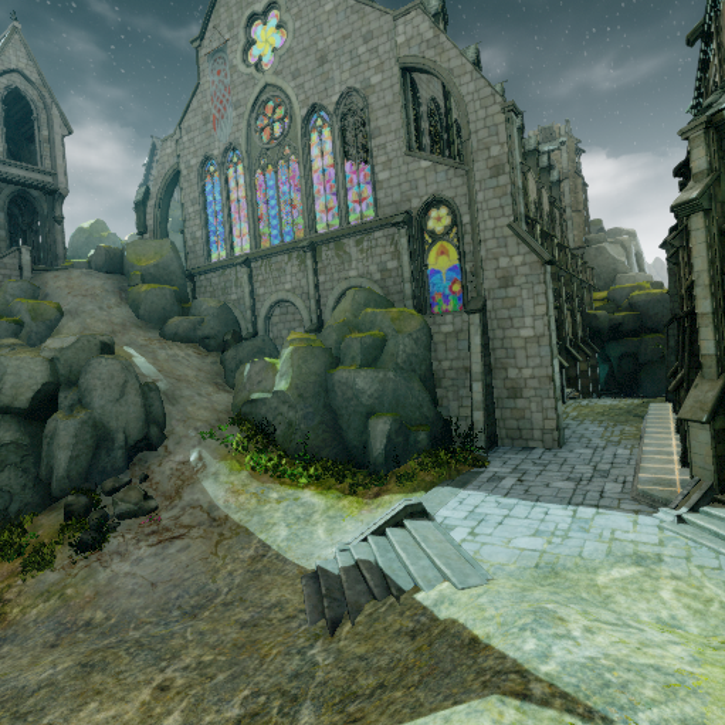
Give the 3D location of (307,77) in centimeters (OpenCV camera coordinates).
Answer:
(-292, -1526, 2385)

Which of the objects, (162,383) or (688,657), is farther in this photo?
(162,383)

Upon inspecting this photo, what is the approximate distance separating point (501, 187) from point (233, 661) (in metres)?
18.2

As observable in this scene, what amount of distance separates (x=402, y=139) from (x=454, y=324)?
9183mm

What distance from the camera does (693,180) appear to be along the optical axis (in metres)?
10.8

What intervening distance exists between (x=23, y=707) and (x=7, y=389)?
11620 mm

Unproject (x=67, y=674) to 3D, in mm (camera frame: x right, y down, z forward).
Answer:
(-5440, 5752, 8742)

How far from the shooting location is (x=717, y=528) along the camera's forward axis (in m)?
9.45

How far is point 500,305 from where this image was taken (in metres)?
19.0

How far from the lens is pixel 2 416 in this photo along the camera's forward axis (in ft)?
53.5

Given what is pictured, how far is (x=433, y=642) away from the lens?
6.86 m

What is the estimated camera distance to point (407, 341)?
724 inches

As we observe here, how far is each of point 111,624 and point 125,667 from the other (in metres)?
2.73

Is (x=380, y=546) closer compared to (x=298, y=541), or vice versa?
(x=380, y=546)

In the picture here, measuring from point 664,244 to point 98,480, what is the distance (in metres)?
28.4

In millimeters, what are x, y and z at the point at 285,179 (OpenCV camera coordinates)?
(-6424, -15568, 38161)

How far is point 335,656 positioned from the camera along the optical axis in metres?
8.00

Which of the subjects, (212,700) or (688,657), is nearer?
(688,657)

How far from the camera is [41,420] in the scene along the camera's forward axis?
1717 centimetres

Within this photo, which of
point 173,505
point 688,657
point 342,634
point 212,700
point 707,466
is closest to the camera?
point 688,657

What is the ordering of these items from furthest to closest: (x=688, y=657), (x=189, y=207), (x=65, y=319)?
(x=189, y=207), (x=65, y=319), (x=688, y=657)

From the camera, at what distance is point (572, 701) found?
4745 mm

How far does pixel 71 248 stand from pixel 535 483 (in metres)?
47.9
